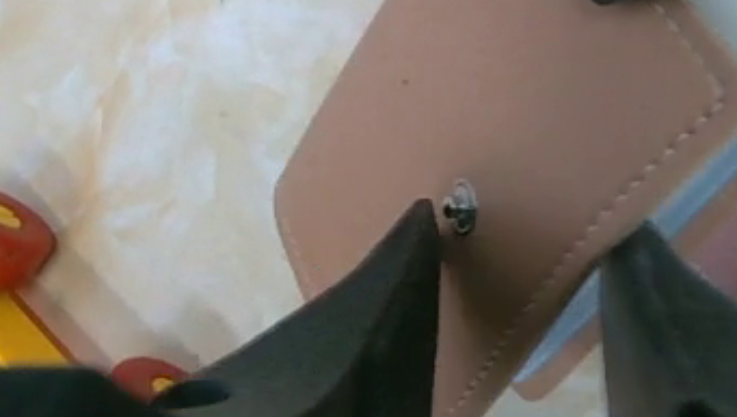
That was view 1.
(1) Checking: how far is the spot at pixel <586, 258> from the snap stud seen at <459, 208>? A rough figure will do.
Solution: Roughly 1 in
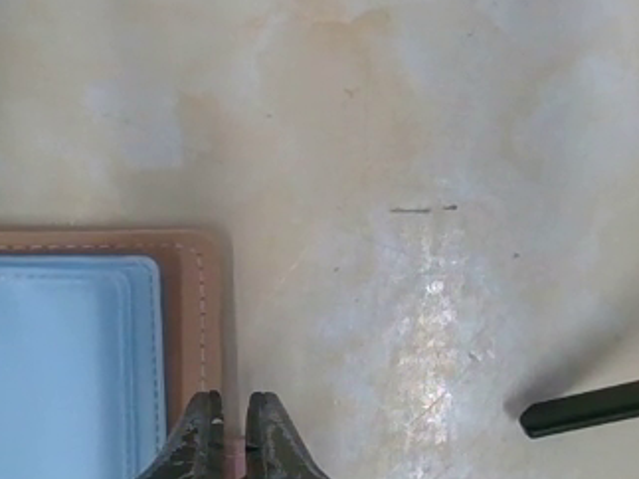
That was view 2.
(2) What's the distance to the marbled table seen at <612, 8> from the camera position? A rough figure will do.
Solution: Roughly 6 in
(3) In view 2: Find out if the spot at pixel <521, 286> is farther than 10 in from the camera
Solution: Nope
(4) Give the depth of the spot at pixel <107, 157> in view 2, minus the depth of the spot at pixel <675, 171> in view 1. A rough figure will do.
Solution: 2 in
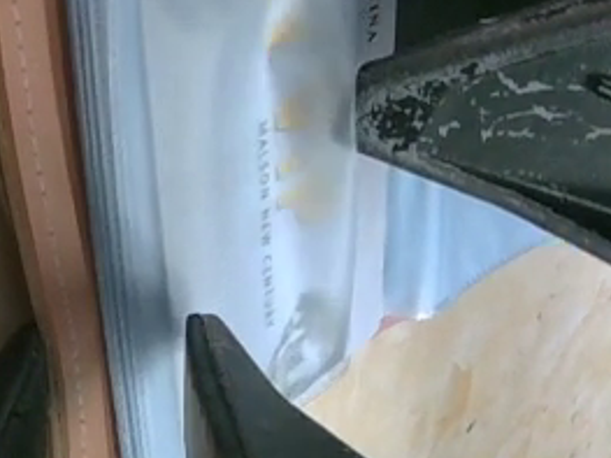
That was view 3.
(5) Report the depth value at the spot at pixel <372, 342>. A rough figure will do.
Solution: Roughly 9 in
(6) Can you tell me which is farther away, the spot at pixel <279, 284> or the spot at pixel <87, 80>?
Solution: The spot at pixel <279, 284>
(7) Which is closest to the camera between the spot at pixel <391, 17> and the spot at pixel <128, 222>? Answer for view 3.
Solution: The spot at pixel <128, 222>
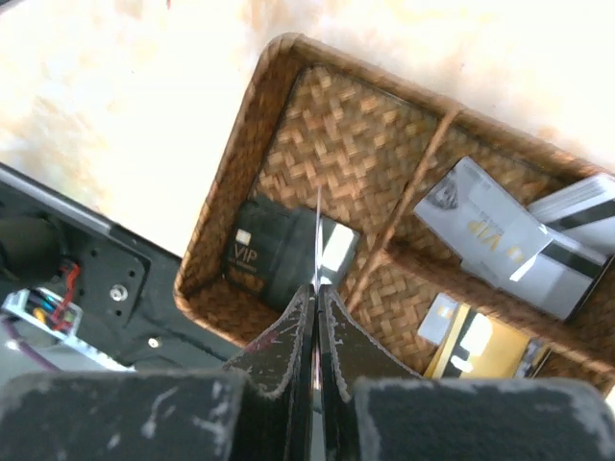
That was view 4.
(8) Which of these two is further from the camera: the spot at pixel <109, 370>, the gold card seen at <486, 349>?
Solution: The spot at pixel <109, 370>
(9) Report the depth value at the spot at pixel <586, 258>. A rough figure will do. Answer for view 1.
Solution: Roughly 5 in
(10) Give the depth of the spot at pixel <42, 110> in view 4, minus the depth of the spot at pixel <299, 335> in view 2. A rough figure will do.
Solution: 8 in
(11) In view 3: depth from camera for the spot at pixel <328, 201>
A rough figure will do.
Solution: Roughly 7 in
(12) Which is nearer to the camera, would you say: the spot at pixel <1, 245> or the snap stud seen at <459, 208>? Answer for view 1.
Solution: The snap stud seen at <459, 208>
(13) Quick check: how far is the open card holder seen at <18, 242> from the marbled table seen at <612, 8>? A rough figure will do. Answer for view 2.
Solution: Roughly 5 in
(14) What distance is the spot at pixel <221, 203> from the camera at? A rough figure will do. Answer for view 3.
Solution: Roughly 6 in
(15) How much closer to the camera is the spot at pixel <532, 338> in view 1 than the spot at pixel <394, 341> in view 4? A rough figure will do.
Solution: 8 in
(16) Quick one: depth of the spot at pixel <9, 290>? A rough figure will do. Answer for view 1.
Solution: Roughly 10 in
